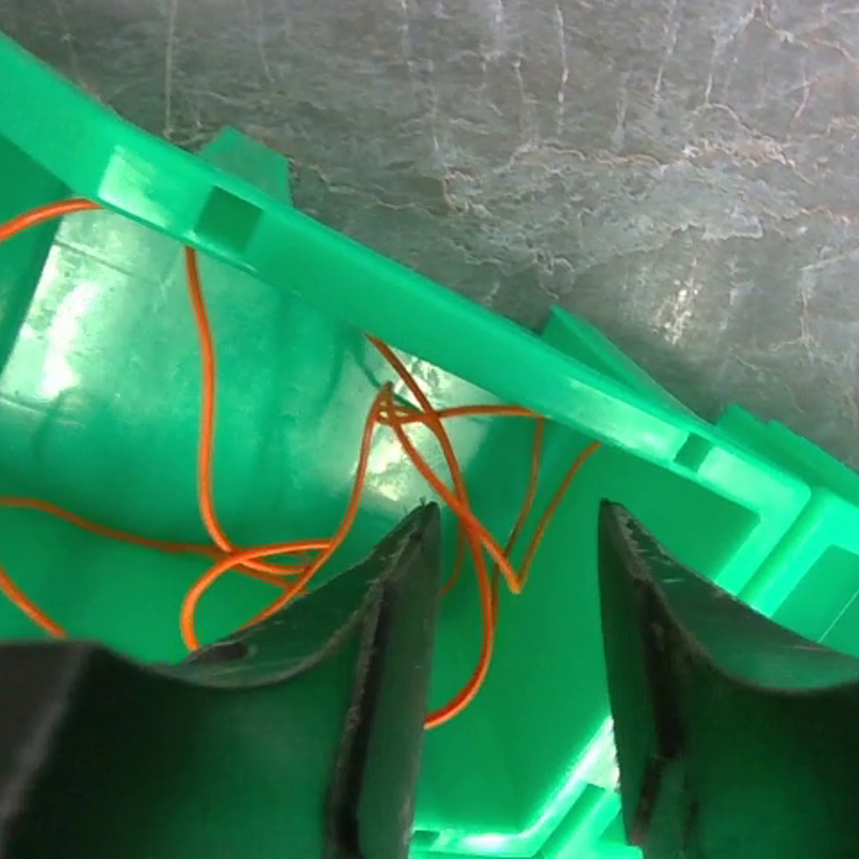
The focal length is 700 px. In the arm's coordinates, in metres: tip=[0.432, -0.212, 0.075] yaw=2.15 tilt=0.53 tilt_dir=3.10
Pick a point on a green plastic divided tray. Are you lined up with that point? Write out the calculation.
Green plastic divided tray: pixel (72, 383)
Going straight down, the gripper lands at: (450, 415)
Offset right in the image ≈ -0.091 m
Offset up in the image ≈ 0.021 m
Image right, in the arm's axes = (cos(yaw), sin(yaw)) = (cos(2.15), sin(2.15)) = (-0.547, 0.837)
Image up, in the arm's axes = (-sin(yaw), cos(yaw)) = (-0.837, -0.547)
Move = offset right * image right + offset up * image up = -0.091 * (-0.547, 0.837) + 0.021 * (-0.837, -0.547) = (0.032, -0.088) m
New position = tip + move = (0.432, -0.212) + (0.032, -0.088) = (0.464, -0.300) m
Distance to move = sqrt(0.032^2 + (-0.088)^2) = 0.094 m
Lined up (within 0.02 m)? 0.094 >= 0.02, so no
